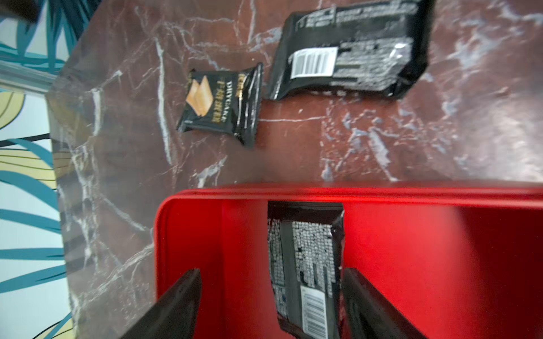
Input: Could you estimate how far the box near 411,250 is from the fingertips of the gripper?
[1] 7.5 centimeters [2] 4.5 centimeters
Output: [1]
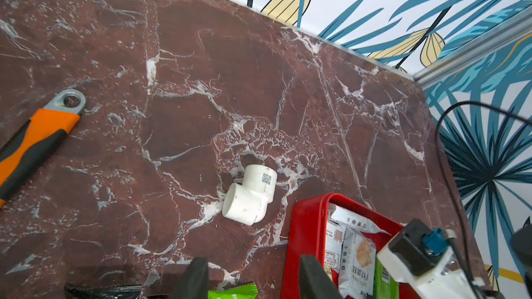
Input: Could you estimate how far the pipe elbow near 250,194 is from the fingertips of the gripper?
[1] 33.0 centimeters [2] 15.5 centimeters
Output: [2]
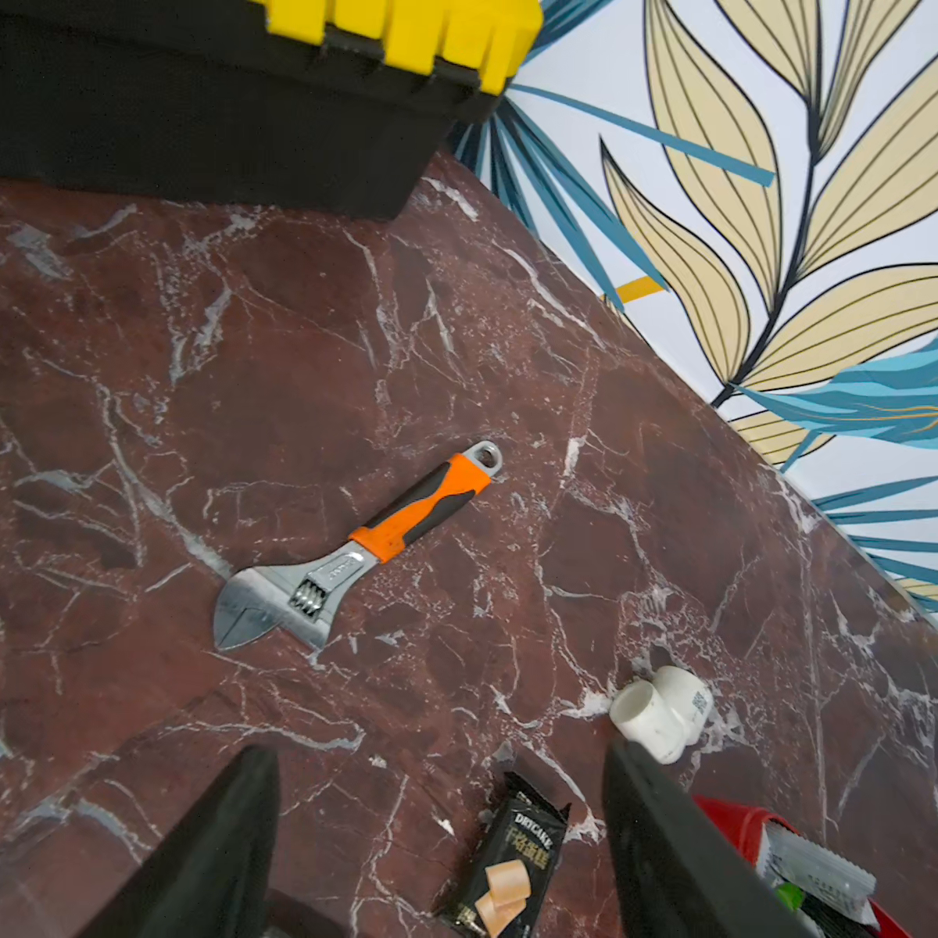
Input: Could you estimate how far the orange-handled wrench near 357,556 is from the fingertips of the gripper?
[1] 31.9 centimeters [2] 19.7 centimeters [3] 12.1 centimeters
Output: [2]
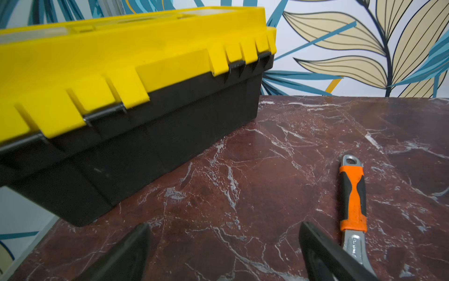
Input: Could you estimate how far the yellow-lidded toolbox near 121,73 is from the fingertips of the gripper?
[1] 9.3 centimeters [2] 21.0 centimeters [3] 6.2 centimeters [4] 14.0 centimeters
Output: [4]
